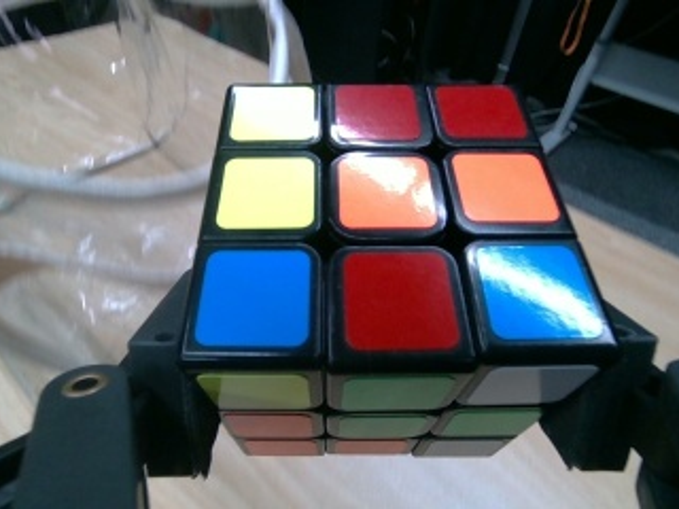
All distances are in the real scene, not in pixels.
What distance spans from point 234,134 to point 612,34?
6.345 feet

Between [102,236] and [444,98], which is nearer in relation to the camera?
[444,98]

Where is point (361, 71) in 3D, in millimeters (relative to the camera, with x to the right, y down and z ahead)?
(81, -679, 1707)

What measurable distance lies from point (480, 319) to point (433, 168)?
0.028 m

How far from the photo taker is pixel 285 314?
2.48 inches

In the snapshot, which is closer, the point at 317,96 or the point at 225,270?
the point at 225,270

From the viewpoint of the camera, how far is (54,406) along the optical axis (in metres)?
0.057

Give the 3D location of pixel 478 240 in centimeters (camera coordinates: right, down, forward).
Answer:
(2.2, -0.2, 7.2)

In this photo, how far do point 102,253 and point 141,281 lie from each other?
42mm

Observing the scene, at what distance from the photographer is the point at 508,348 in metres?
0.061

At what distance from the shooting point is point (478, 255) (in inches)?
2.75

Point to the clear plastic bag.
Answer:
[62,168]

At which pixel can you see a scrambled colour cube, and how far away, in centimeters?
(389,264), 6.8 centimeters

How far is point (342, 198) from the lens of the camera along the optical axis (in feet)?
0.247

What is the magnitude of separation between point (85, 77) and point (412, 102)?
0.568m

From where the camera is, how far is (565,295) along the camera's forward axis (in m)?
0.066

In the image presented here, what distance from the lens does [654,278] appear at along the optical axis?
387 millimetres

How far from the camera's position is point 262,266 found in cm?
6.7

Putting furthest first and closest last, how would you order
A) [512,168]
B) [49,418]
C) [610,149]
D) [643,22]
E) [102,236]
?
[610,149]
[643,22]
[102,236]
[512,168]
[49,418]
